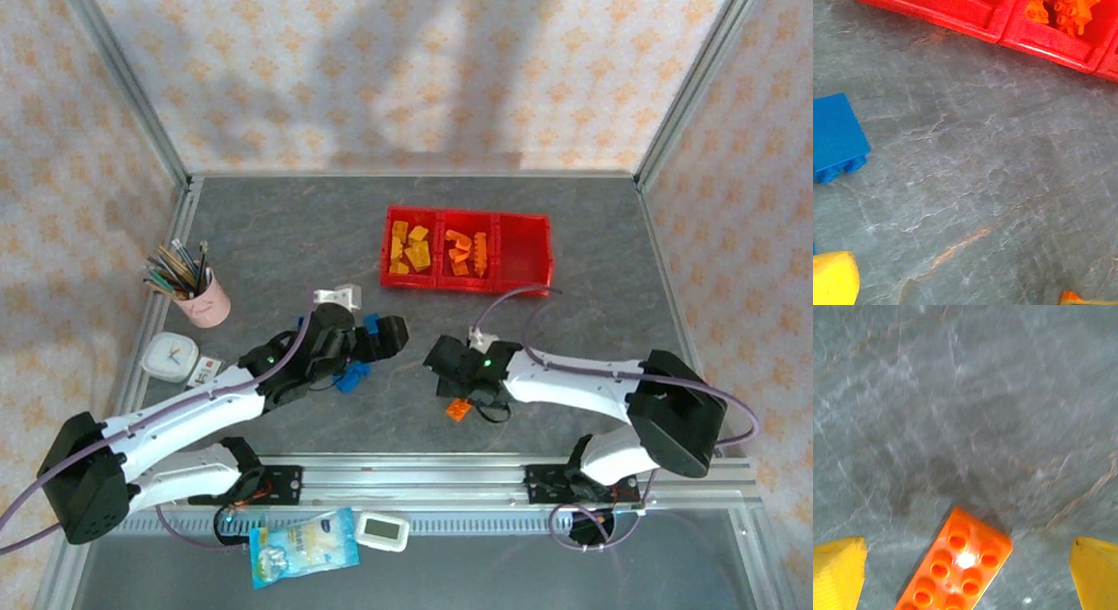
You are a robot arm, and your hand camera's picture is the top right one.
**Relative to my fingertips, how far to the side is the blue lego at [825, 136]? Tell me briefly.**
From here, 10.5 centimeters to the left.

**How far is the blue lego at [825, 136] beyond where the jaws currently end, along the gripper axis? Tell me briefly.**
Roughly 9.3 centimeters ahead of the tips.

